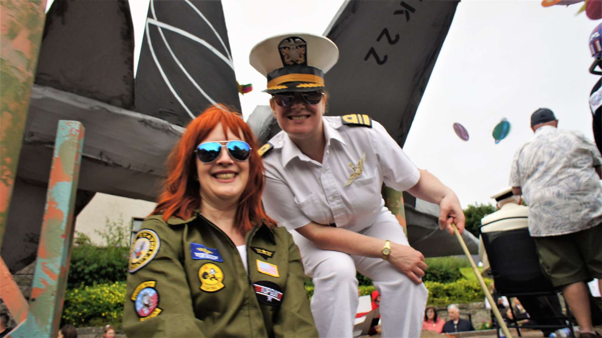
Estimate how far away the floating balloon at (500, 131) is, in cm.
453.3
